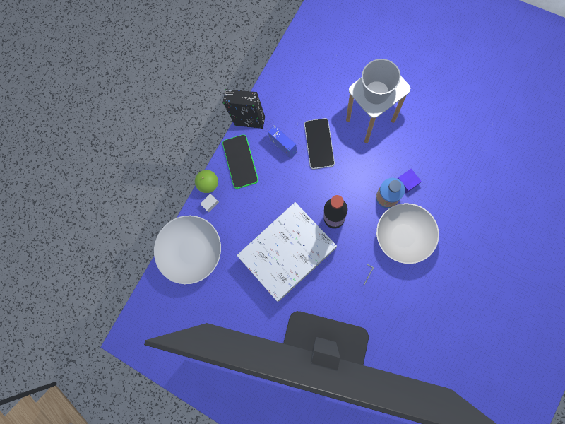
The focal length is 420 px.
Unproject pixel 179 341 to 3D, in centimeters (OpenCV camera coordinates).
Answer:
(-18.7, 23.4, 75.1)

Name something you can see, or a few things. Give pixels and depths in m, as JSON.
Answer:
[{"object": "box", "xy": [287, 251], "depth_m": 1.126}, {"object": "monitor", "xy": [323, 367], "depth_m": 0.846}, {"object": "phone", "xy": [240, 161], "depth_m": 1.241}, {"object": "bottle", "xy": [390, 192], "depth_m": 1.075}]

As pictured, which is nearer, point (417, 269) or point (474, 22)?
point (417, 269)

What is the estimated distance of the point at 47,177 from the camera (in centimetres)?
198.3

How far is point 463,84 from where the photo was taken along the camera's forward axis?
1.23m

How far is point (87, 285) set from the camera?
1865mm

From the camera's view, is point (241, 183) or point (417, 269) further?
point (241, 183)

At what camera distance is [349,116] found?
1.20 metres

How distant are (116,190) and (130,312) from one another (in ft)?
2.96

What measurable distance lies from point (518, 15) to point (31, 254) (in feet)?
7.01

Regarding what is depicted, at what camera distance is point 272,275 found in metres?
1.12

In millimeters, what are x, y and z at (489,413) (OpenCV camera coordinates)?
(529, 513, 1061)

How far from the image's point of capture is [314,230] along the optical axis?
1130mm

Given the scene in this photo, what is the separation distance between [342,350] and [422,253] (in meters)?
0.34

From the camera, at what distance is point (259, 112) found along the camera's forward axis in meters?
1.18

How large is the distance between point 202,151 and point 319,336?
3.677ft

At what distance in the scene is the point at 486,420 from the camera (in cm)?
73.5

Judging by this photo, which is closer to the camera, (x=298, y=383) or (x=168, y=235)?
(x=298, y=383)
